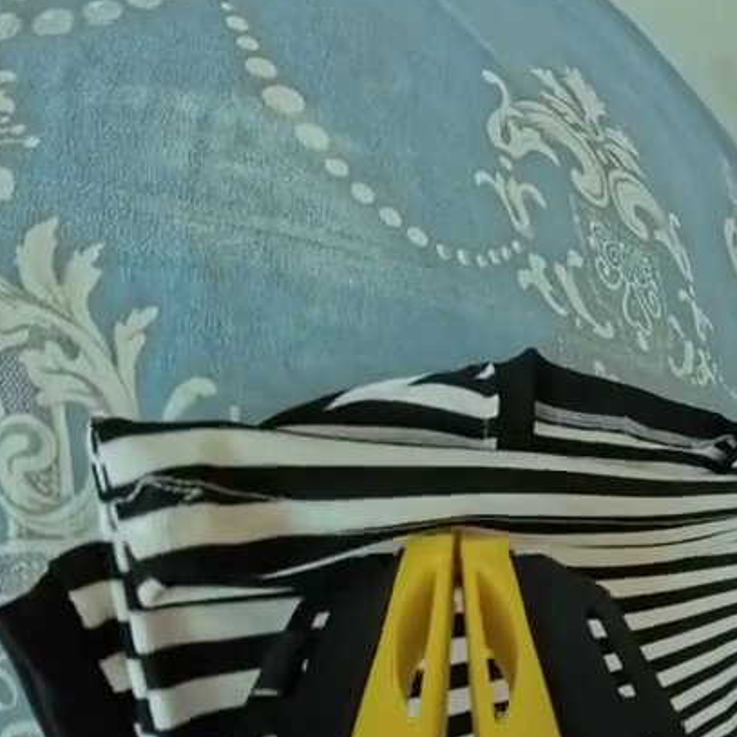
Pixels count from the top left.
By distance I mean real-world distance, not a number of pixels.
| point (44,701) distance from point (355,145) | 25.2 centimetres |
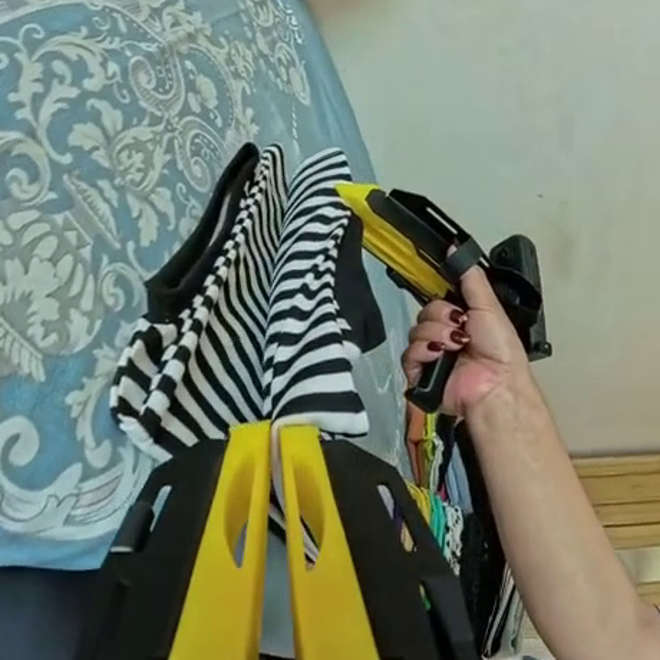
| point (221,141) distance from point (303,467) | 33.3 centimetres |
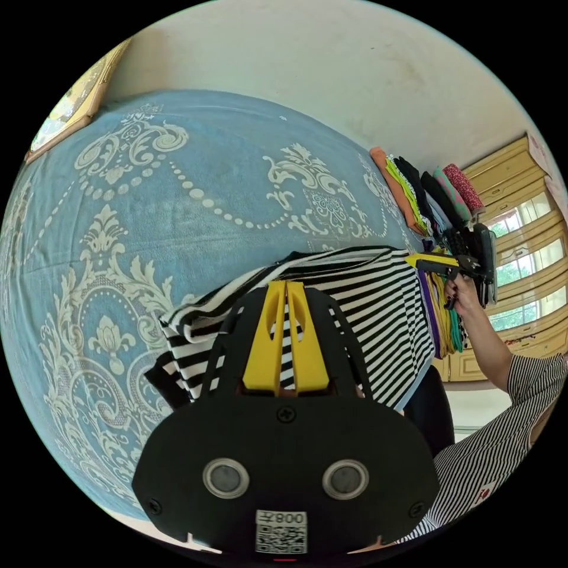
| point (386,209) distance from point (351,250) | 37.4 centimetres |
